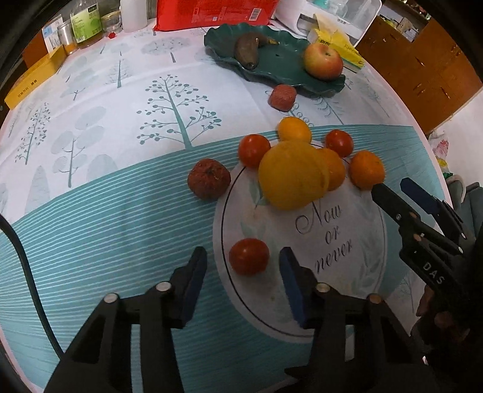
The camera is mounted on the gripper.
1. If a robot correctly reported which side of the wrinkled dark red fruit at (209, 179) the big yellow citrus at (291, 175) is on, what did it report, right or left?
right
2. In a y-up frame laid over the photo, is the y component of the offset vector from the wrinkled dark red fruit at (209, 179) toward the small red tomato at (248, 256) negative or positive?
negative
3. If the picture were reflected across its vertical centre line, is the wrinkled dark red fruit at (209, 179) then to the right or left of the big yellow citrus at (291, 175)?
right
